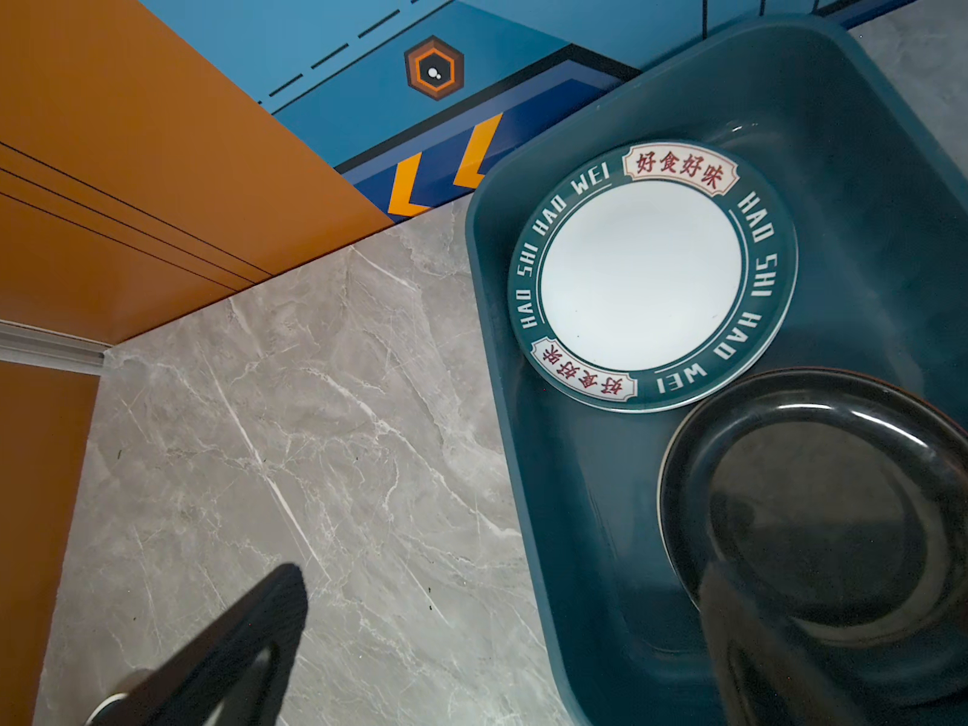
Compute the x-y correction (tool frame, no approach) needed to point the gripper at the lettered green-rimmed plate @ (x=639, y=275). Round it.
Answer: 4 inches to the right; 0 inches up
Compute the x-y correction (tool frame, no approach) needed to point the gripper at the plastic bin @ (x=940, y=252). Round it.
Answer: 9 inches to the right; 2 inches up
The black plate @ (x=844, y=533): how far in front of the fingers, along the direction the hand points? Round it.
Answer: Approximately 4 inches
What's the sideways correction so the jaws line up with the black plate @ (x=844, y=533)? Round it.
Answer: 7 inches to the right
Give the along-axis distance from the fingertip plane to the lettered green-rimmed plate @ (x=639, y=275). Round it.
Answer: Approximately 8 inches
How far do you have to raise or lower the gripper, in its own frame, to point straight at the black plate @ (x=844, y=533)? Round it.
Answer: 3 inches down
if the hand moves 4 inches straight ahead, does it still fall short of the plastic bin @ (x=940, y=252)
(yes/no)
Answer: Yes
